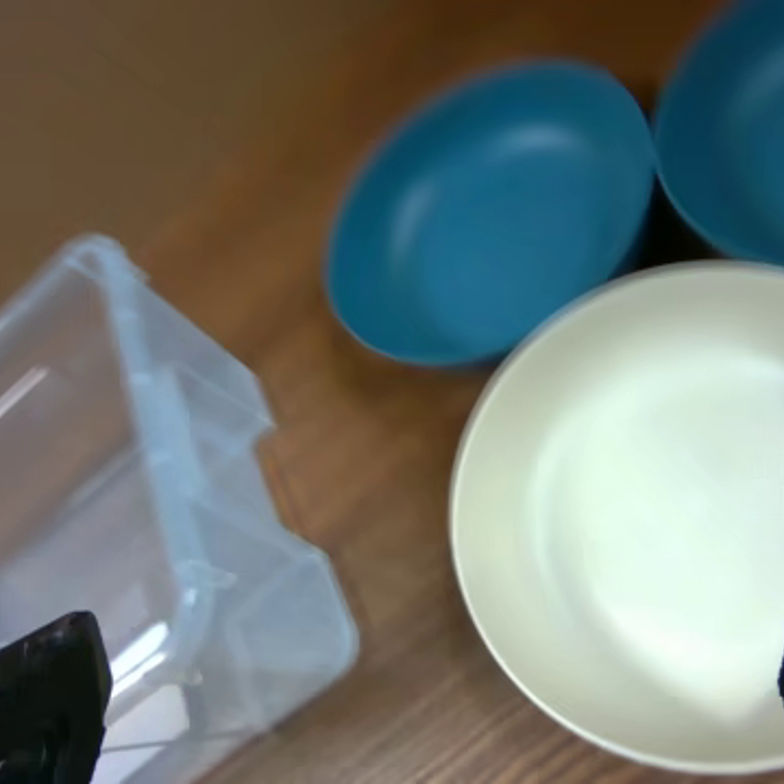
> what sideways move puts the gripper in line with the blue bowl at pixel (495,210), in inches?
0.7 to the right
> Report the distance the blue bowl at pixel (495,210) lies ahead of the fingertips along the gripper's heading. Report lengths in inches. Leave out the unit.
14.9
